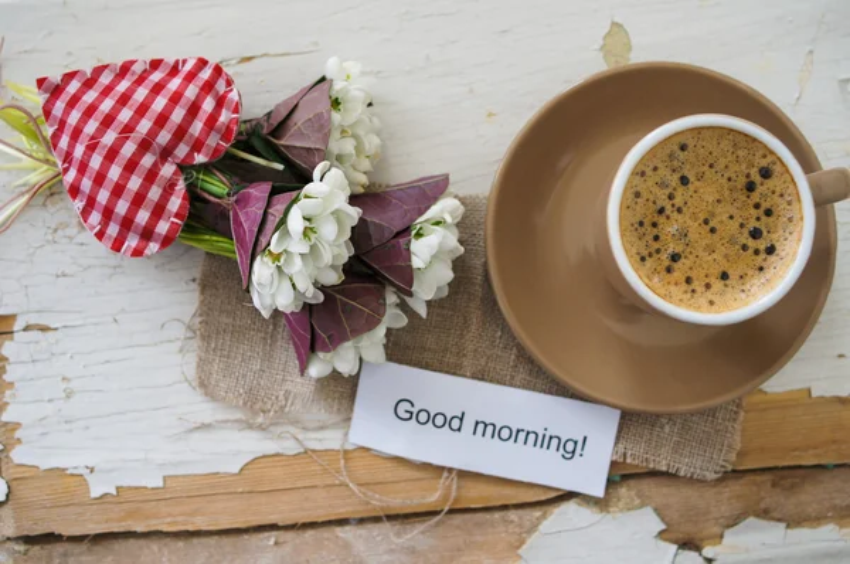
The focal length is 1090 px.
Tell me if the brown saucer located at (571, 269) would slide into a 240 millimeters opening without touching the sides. yes
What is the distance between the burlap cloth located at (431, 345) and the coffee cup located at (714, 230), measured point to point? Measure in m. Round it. roughly 0.13 meters
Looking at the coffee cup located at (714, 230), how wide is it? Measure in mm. roughly 80 millimeters
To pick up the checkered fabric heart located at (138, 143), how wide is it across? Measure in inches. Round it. roughly 3 inches
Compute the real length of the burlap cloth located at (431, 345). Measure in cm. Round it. roughly 24 centimeters
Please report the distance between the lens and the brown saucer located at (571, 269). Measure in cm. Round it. roughly 44 centimeters
